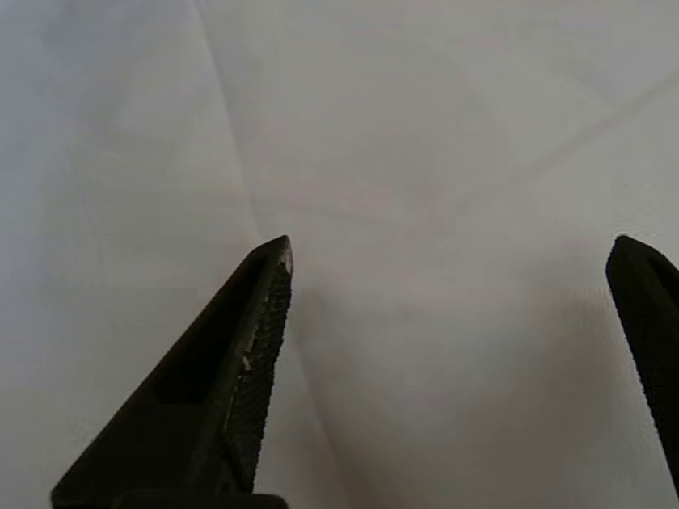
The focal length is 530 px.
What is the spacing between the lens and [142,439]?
7.5 cm

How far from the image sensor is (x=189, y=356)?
0.090m

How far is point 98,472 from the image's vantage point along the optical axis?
0.070m

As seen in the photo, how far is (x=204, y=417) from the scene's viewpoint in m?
0.078

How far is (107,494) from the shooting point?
2.63 inches

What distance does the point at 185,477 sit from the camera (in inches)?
2.69
